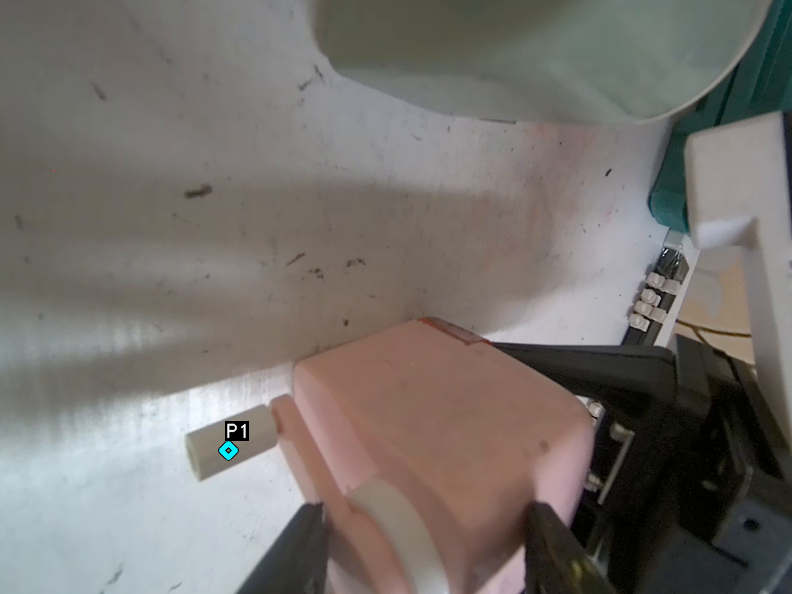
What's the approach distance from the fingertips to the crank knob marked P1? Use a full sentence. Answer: Along where the gripper points, the separation between its tips and the crank knob marked P1 is 0.7 in.
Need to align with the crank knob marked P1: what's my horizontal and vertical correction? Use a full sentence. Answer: Pointing the fingers straight at the crank knob marked P1 calls for a shift of 2.1 in left and 0.2 in up.
